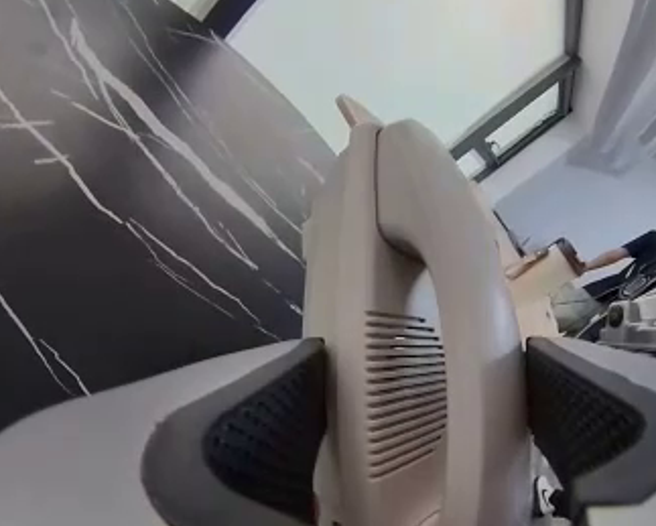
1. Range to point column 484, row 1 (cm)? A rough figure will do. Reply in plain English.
The z-distance from the camera to point column 484, row 1 is 79 cm.
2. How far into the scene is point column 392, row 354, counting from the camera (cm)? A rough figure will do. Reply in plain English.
The z-distance from the camera to point column 392, row 354 is 11 cm.
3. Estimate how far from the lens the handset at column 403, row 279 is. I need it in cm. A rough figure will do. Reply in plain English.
The handset at column 403, row 279 is at a depth of 11 cm.
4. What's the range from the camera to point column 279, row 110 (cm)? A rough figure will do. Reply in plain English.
From where the picture was taken, point column 279, row 110 is about 41 cm away.
